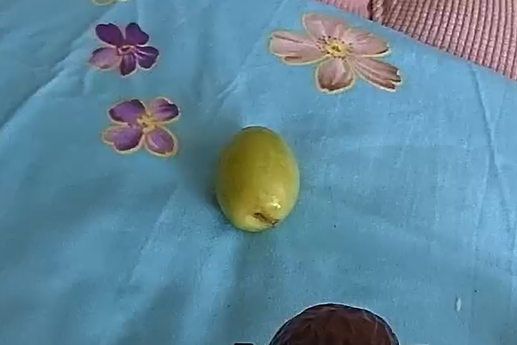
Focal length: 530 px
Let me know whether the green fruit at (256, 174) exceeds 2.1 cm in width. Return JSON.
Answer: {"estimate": true}
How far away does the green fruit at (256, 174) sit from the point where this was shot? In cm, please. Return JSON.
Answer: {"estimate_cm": 23.1}
